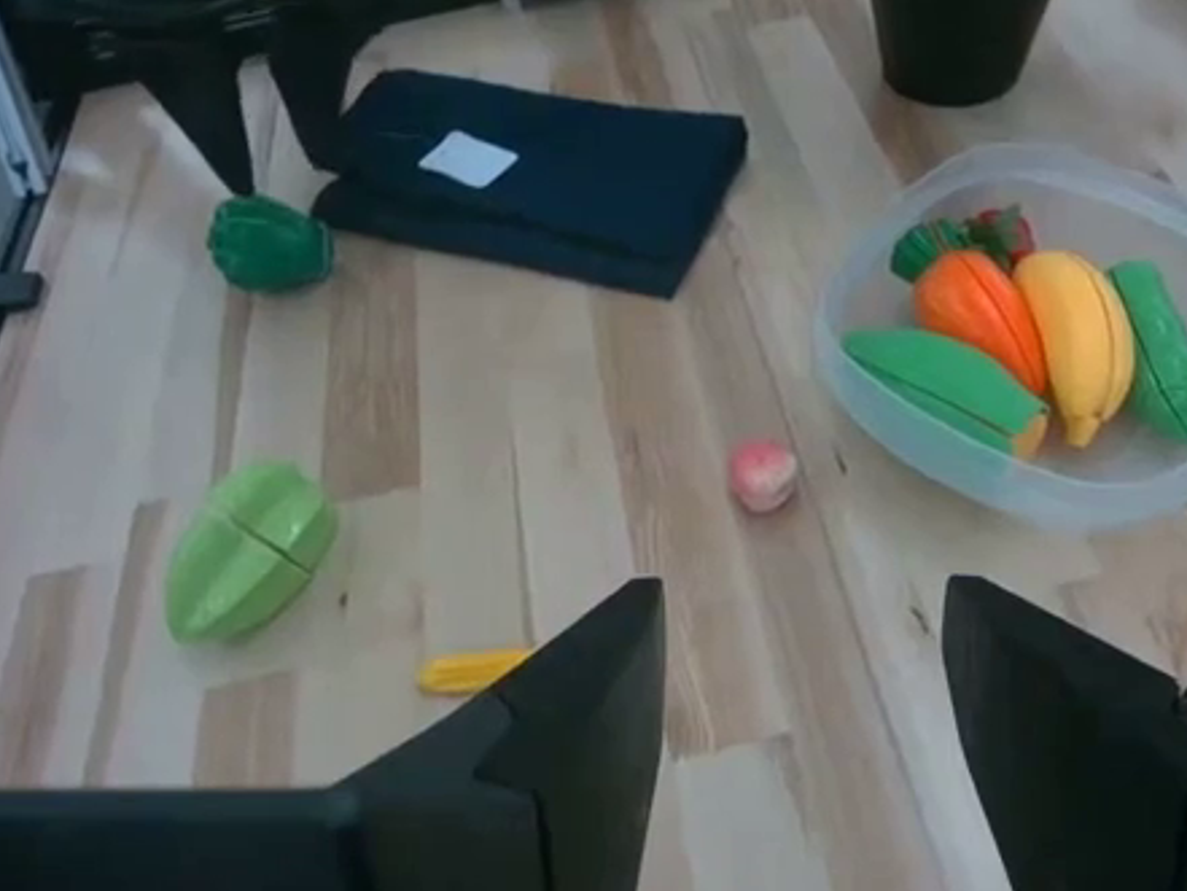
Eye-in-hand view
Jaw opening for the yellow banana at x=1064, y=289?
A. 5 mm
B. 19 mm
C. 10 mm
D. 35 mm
D
